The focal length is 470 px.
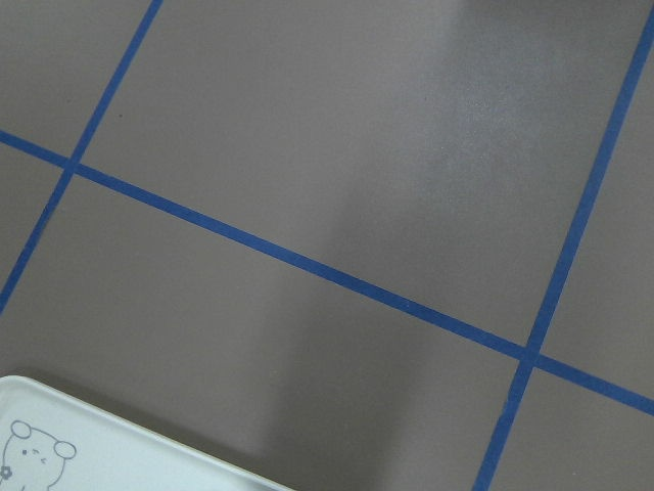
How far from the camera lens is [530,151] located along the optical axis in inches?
14.53

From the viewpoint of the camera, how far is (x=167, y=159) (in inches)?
15.87

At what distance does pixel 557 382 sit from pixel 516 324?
1.90 inches

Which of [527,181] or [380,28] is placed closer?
[527,181]

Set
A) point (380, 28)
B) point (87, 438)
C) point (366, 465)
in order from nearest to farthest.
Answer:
point (366, 465) < point (87, 438) < point (380, 28)

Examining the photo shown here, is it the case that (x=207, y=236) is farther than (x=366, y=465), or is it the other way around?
(x=207, y=236)

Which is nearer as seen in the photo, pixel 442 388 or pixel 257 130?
pixel 442 388

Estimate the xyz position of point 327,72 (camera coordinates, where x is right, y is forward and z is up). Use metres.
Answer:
(0.000, 0.400, 0.145)

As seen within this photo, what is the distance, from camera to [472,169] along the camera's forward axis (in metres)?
0.372

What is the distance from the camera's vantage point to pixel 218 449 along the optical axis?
0.358 meters

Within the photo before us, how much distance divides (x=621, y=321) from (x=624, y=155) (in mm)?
126

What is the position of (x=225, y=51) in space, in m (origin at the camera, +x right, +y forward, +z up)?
(-0.089, 0.414, 0.169)

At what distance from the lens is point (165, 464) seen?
0.358 metres

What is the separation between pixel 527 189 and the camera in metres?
0.365

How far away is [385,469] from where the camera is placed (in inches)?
13.48

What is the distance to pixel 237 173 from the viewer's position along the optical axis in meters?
0.394

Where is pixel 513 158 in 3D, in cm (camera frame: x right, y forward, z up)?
(14.6, 37.0, 6.7)

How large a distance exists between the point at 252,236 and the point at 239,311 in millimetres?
61

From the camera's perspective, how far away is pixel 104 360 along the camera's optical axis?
0.380 m

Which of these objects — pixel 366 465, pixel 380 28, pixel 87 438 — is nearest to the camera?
pixel 366 465

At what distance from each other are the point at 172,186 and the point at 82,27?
18.4 centimetres

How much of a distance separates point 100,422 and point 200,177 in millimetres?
210

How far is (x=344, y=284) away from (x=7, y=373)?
0.944 ft
